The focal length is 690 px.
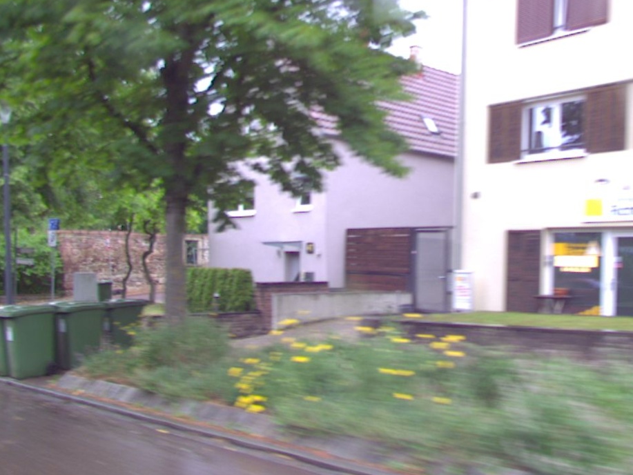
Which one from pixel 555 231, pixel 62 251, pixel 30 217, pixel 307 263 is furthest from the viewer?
pixel 62 251

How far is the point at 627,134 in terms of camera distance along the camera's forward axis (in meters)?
13.2

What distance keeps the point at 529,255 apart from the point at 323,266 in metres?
7.46

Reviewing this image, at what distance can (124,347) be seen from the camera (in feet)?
39.5

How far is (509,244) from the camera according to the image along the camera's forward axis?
50.6ft

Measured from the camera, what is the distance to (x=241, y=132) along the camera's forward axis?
30.0 ft

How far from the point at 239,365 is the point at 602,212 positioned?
8.80 m

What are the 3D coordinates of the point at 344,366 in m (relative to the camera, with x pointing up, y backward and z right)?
(-1.37, -7.55, 0.32)

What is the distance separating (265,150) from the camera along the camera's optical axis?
39.0 ft

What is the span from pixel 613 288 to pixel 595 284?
1.38ft

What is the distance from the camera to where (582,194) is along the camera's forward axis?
14.0 meters

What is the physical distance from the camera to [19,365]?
1104 centimetres

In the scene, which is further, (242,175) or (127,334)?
(242,175)

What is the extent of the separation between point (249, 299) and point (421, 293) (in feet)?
15.5

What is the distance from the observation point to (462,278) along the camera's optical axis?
1625 centimetres

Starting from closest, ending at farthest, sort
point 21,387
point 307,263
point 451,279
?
point 21,387, point 451,279, point 307,263

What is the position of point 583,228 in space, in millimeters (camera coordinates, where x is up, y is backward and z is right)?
(199, -14174, 5731)

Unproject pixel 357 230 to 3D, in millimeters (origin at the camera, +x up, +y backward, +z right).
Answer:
(221, -21684, 1329)

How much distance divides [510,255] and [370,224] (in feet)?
23.5

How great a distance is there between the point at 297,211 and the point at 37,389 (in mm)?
12139

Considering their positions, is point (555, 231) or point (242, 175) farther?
point (555, 231)

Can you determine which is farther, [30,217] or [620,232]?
[30,217]

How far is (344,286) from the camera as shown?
21.2 metres
